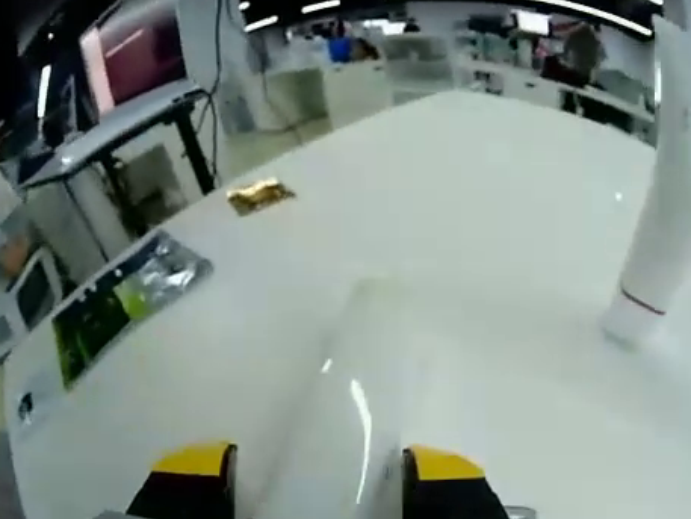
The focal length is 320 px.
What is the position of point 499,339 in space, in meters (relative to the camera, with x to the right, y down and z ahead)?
(0.088, 0.042, 0.162)

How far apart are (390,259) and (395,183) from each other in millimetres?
128

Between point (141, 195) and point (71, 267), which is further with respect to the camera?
point (141, 195)

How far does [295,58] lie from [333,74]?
58.8 cm

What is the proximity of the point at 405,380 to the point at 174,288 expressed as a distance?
18.8 centimetres

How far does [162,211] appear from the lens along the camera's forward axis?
1.726 metres

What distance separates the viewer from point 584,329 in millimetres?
158

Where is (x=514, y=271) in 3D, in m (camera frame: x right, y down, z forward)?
(0.120, 0.005, 0.205)

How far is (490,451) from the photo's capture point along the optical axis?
114 millimetres

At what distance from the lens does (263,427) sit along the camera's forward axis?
0.443 feet

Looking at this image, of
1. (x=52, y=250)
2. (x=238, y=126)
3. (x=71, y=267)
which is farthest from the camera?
(x=238, y=126)

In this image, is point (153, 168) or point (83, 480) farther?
point (153, 168)

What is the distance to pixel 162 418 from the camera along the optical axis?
0.139 m

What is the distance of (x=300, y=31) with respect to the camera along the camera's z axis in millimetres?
3730

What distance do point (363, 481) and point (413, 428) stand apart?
3.3cm

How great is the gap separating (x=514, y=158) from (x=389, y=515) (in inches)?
16.62

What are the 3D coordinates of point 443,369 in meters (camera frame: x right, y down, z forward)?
(0.051, 0.055, 0.152)

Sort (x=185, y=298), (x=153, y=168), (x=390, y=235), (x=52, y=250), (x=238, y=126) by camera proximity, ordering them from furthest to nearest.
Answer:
1. (x=238, y=126)
2. (x=153, y=168)
3. (x=52, y=250)
4. (x=390, y=235)
5. (x=185, y=298)

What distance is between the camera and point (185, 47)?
360 mm

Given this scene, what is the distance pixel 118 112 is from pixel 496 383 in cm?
64.3

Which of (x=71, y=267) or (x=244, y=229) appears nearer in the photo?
(x=244, y=229)

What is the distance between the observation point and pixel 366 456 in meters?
0.120

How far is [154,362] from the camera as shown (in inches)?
6.74
